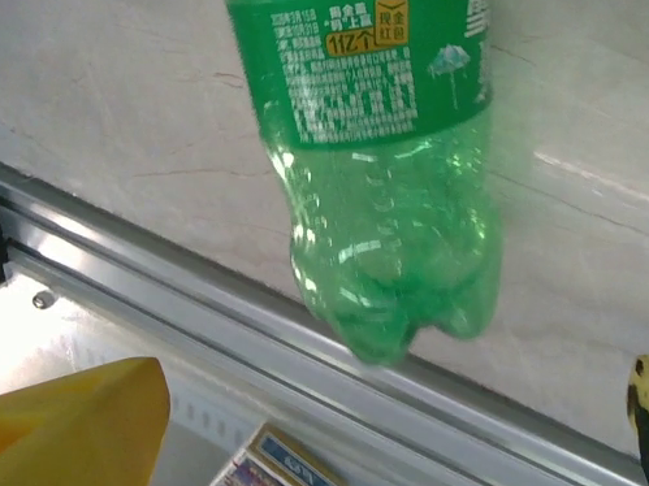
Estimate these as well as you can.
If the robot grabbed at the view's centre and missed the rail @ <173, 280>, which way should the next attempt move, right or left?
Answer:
left
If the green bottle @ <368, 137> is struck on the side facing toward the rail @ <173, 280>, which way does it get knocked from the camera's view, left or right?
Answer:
right
